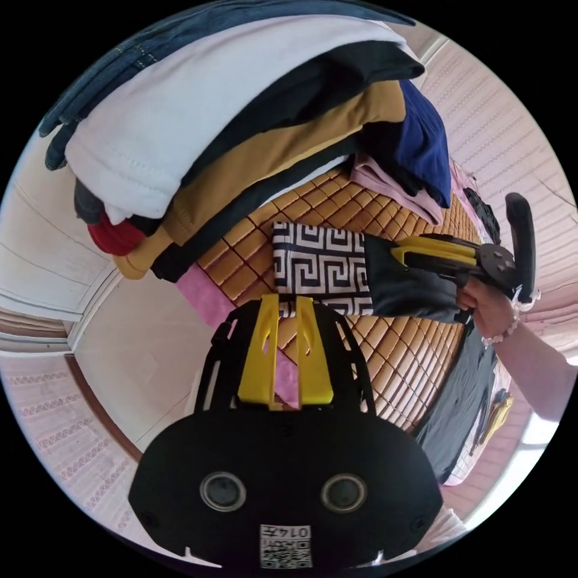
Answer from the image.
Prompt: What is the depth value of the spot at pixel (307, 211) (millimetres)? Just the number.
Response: 288

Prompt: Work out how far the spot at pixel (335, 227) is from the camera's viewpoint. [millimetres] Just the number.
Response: 296

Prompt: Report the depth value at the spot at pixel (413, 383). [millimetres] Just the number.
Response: 290

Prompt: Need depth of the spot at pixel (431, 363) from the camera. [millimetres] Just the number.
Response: 312

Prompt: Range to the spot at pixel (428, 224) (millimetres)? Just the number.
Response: 397

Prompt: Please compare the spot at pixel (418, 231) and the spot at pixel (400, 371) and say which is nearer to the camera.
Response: spot at pixel (400, 371)

